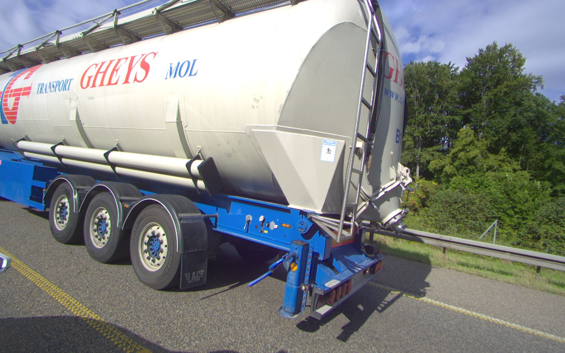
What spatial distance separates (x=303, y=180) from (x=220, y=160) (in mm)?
998

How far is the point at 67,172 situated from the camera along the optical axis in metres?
6.28

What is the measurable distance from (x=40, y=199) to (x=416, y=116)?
267 inches

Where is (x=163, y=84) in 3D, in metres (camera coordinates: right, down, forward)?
(-1.51, -1.21, 3.66)

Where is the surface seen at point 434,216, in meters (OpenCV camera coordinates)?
(7.80, 1.60, 15.07)

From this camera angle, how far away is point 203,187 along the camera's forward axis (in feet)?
11.6

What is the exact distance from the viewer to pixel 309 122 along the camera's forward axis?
2.74 m

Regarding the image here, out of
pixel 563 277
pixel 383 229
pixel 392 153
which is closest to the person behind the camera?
pixel 392 153

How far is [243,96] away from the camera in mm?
2987

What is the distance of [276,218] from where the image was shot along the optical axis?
3.41m

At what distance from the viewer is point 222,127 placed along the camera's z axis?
324cm

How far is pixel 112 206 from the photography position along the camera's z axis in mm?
4186

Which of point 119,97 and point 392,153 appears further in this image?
point 119,97

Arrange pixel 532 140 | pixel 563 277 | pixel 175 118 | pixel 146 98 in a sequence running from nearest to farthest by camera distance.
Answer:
pixel 175 118, pixel 146 98, pixel 563 277, pixel 532 140

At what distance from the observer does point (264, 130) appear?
2.92m

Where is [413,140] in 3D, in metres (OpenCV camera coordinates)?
(1.42, -0.46, 3.18)

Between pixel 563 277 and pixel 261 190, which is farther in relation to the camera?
pixel 563 277

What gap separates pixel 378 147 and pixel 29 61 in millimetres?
8923

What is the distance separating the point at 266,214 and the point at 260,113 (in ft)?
3.86

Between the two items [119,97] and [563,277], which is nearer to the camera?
[119,97]

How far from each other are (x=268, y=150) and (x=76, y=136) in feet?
13.9

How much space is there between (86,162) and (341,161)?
182 inches

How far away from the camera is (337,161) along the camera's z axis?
9.30ft
